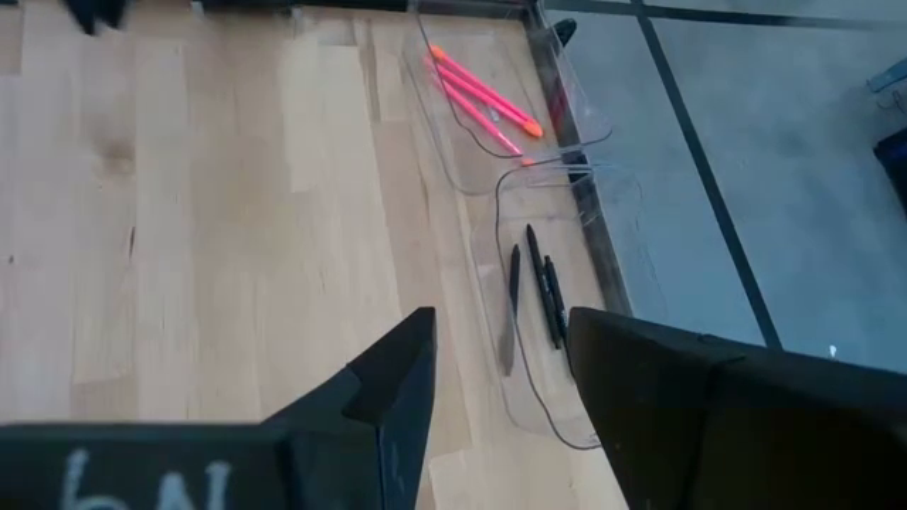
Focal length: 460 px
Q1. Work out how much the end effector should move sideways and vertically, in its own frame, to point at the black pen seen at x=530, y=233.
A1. 7.7 cm to the right, 11.3 cm down.

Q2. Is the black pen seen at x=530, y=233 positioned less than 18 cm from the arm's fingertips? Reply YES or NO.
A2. NO.

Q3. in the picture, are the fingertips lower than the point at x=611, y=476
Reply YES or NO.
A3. NO.

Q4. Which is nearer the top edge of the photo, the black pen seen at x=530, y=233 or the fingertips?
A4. The black pen seen at x=530, y=233.

